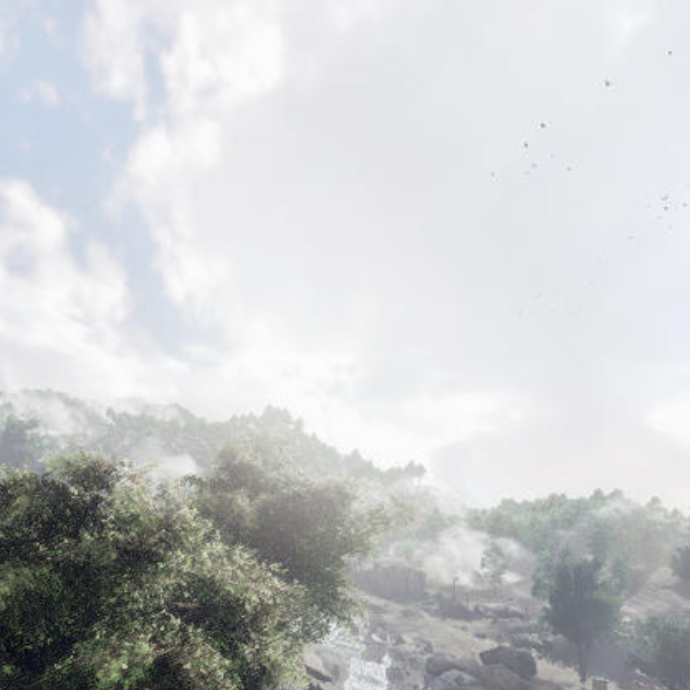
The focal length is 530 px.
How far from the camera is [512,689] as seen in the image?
47141 mm

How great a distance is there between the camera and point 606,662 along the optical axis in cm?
6589

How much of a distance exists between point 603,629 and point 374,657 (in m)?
25.8

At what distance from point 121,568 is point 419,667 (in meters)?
58.1

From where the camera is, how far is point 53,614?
848cm

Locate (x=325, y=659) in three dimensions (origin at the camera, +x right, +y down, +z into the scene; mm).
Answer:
(-2045, 30360, 49075)

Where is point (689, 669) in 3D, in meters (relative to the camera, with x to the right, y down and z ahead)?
(30.16, 28.92, 46.99)

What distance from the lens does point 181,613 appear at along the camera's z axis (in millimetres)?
10915

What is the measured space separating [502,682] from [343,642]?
2682cm

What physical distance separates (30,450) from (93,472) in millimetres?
74668

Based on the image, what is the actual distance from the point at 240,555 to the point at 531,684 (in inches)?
2087

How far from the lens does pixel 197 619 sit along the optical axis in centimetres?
997

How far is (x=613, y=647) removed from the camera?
66849 millimetres

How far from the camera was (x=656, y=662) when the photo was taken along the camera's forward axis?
46.7m

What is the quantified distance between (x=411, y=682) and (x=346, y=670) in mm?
9346

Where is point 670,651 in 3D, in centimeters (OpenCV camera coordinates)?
(2953, 2825, 4858)

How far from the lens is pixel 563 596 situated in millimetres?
59587

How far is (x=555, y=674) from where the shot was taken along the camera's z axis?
2360 inches
